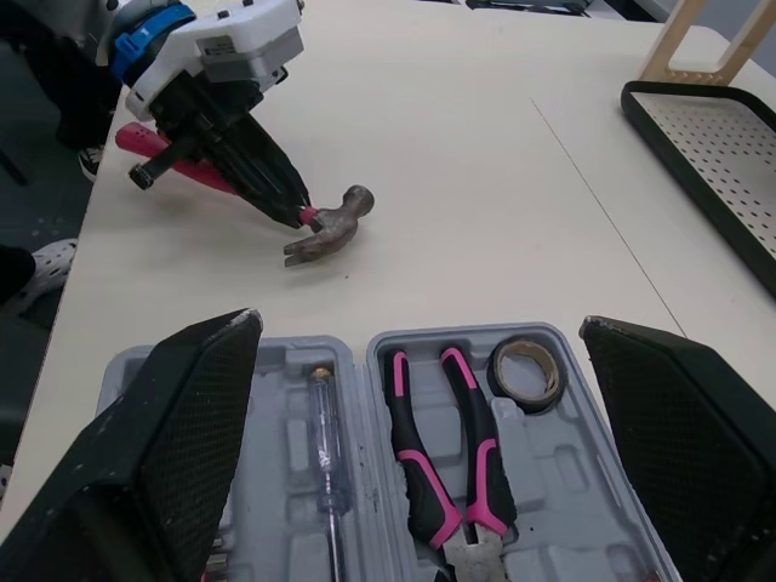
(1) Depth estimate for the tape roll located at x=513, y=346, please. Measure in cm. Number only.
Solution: 27.2
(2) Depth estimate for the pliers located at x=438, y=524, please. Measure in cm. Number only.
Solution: 20.4
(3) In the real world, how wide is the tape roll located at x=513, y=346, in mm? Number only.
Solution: 43
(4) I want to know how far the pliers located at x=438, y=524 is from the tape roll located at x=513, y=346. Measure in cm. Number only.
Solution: 10.9
